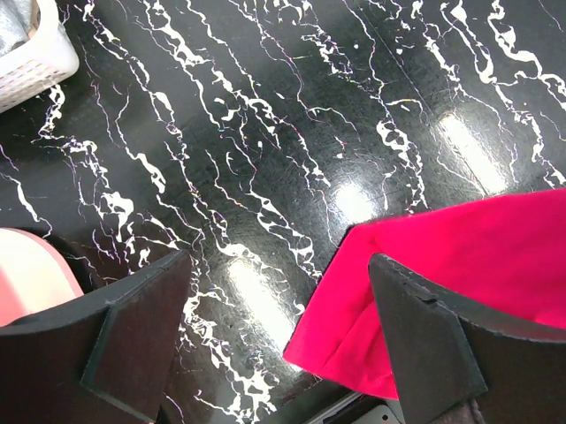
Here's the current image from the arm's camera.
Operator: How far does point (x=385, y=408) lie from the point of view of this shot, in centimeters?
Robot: Around 37.7cm
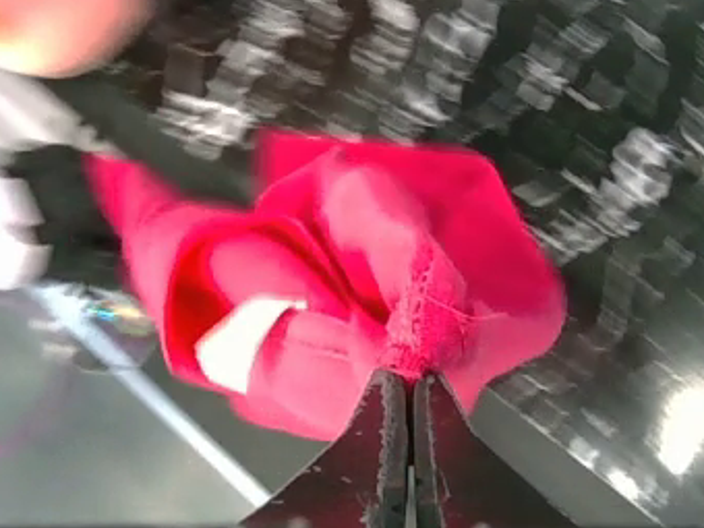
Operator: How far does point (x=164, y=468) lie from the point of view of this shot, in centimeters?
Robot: Around 62.5cm
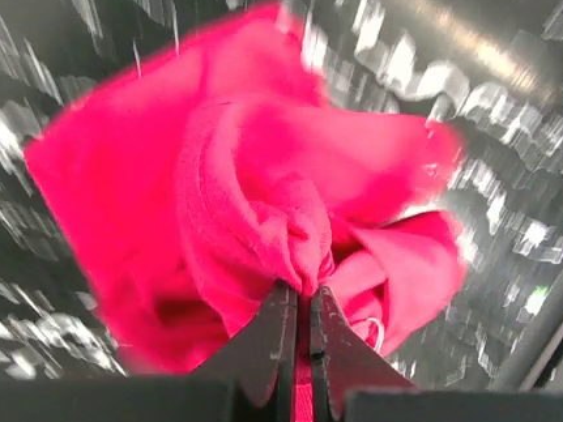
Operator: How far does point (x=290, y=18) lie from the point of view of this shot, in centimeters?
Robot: Around 32.7cm
